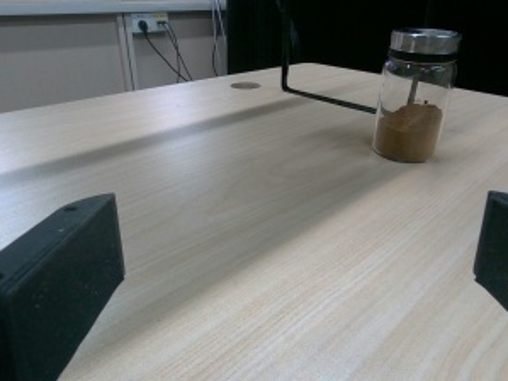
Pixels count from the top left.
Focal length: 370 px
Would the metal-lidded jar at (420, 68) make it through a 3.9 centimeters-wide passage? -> No.
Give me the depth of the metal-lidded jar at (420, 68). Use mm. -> Approx. 294 millimeters.
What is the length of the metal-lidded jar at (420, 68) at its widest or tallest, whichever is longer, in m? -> Approx. 0.111 meters.
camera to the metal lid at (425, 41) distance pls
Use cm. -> Approx. 28.5 centimeters.
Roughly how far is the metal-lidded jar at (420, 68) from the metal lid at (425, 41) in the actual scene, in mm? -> Approx. 21 millimeters.
